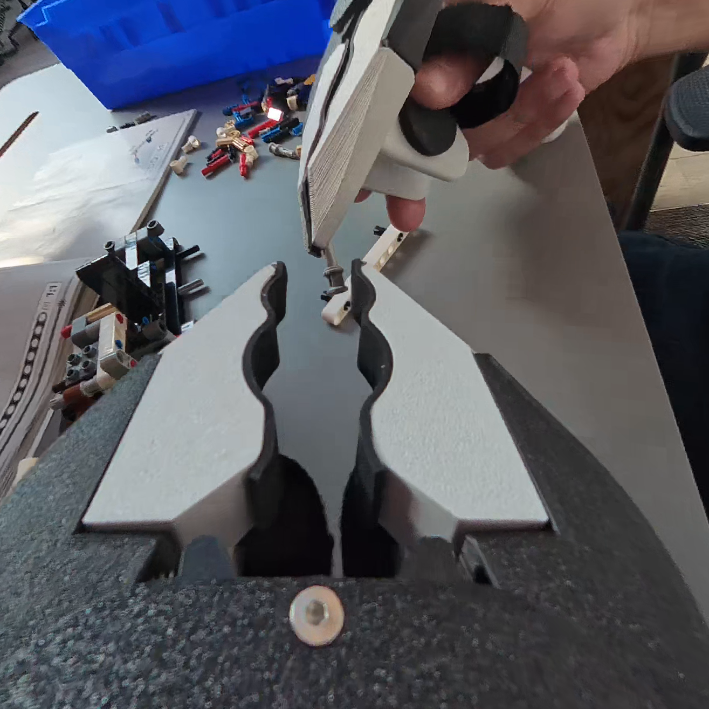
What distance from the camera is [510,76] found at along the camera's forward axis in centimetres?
15.1

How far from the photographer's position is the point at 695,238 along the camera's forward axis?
0.986 metres

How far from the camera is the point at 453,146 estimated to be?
162 mm

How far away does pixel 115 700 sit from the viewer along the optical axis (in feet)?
0.149

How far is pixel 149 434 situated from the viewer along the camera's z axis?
2.99 inches

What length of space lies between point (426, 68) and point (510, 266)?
0.095 metres

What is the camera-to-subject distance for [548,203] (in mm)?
215

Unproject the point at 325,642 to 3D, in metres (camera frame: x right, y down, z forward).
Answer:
(-0.004, 0.032, 0.052)

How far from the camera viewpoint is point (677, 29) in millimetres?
206

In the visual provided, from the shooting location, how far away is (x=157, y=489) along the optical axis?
68 millimetres

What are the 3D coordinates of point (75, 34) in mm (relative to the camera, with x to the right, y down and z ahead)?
(-262, -301, 359)

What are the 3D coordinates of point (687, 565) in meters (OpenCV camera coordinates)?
(0.094, 0.058, 0.139)

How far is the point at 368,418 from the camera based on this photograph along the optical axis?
0.082 m
